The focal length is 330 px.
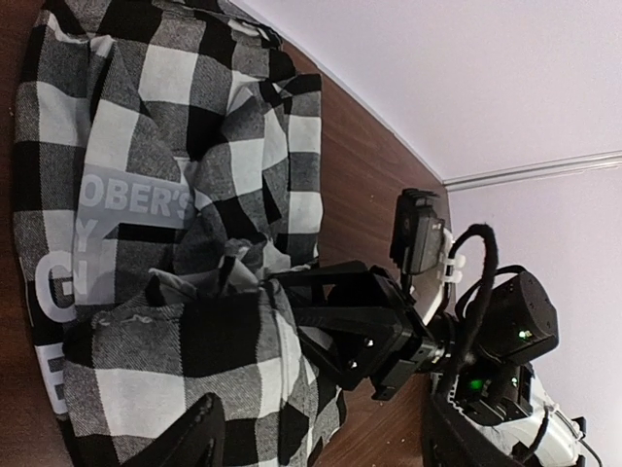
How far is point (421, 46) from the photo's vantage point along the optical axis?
366mm

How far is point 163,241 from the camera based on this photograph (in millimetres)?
176

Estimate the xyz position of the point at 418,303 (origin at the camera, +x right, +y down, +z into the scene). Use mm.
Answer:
(72, 44, 229)

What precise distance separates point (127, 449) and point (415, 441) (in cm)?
52.7

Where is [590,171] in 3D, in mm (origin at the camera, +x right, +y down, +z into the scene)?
(719, -190, 648)

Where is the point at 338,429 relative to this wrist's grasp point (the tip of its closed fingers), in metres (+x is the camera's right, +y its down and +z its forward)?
(0.020, 0.149, 0.224)

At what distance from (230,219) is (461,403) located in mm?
250

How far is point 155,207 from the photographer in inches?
6.68

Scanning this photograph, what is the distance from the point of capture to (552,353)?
651mm

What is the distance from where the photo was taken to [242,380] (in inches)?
5.61

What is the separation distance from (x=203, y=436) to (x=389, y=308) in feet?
0.50

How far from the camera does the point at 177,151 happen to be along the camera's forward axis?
0.20 metres

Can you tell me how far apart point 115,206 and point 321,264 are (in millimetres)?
213

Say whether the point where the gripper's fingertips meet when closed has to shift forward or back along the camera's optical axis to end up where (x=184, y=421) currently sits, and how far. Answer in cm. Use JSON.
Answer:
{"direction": "back", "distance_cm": 2.1}

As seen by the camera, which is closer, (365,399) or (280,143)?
(280,143)

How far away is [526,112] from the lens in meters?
0.49

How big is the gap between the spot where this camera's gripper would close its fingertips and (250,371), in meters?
0.06

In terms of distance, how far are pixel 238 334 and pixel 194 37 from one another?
0.658ft

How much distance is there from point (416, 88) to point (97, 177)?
467 millimetres

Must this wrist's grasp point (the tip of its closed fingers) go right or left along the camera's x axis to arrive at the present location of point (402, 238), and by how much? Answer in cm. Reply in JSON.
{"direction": "right", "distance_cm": 5.7}

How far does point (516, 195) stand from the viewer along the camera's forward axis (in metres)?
0.78

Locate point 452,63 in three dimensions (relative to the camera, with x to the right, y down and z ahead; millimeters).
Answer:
(191, -257, 394)

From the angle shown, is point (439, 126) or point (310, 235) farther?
point (439, 126)

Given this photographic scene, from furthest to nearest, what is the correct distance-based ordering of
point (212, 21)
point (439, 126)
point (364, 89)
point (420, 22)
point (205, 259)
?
1. point (439, 126)
2. point (364, 89)
3. point (420, 22)
4. point (212, 21)
5. point (205, 259)

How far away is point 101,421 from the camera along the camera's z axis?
0.370 feet

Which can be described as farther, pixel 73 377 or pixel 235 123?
pixel 235 123

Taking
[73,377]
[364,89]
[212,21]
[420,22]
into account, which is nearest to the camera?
[73,377]
